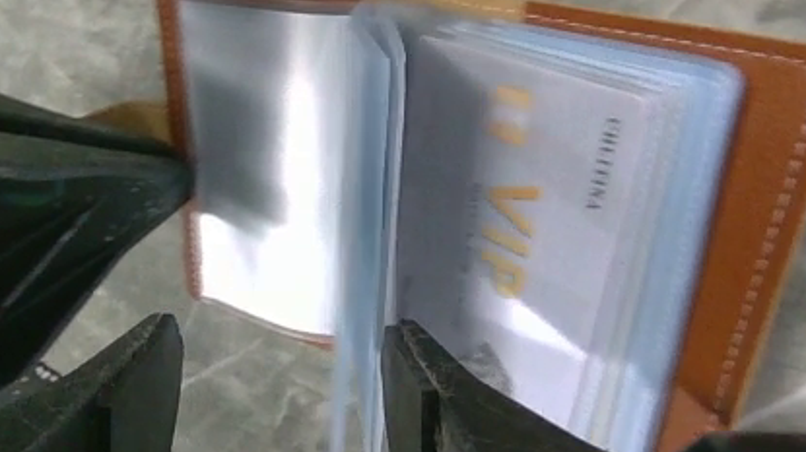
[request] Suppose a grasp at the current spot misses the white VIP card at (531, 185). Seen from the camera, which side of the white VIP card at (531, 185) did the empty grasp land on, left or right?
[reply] Left
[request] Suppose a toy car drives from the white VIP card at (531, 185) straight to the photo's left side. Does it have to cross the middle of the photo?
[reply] Yes
